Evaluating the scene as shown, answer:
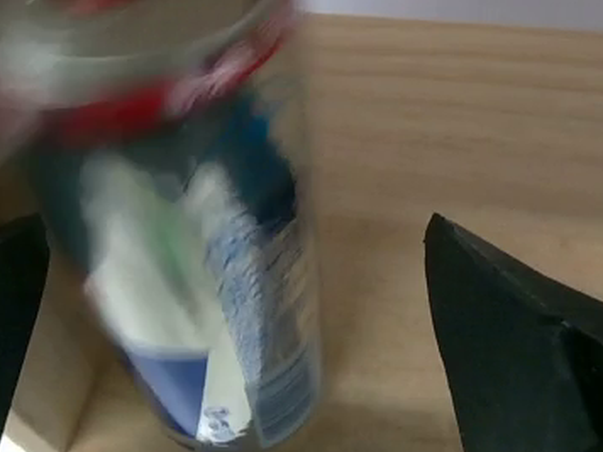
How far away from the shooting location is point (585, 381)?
0.074 metres

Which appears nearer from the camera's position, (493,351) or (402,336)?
(493,351)

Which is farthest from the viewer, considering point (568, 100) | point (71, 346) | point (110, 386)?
point (568, 100)

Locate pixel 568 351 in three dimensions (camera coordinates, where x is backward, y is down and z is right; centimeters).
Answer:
(-7.9, 1.4, 3.0)

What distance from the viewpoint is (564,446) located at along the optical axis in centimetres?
8.0

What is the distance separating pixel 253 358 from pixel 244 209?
44 mm

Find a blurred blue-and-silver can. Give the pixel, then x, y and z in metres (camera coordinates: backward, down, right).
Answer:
[183, 173], at (-0.096, -0.008, -0.017)

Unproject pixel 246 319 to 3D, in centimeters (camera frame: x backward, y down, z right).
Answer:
(-13.0, 1.8, -1.1)

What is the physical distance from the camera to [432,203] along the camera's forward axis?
22.4cm

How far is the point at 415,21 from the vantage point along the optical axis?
0.276 m

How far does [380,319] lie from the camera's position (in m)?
0.202

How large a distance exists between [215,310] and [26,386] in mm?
60

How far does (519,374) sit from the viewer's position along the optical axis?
9.4cm

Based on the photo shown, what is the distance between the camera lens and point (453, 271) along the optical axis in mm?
128

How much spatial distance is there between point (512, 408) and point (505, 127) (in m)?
0.162

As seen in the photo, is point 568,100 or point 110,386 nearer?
point 110,386

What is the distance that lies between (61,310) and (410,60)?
169 mm

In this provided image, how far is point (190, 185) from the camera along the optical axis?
98mm
